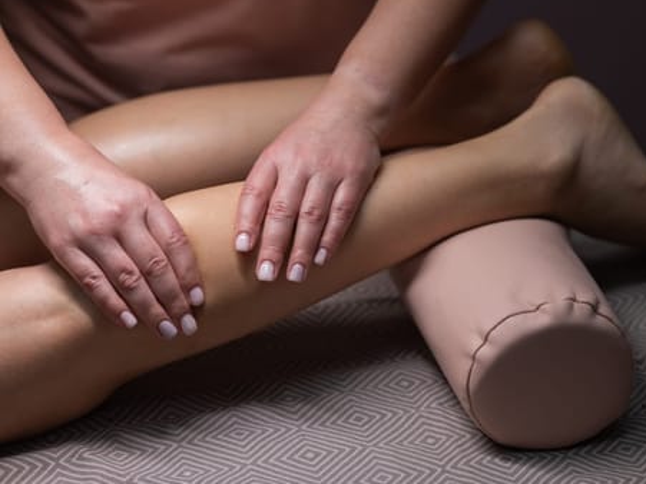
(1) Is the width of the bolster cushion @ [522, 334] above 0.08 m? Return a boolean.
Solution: True
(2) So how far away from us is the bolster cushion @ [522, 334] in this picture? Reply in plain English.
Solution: The bolster cushion @ [522, 334] has a depth from the camera of 1.48 m.
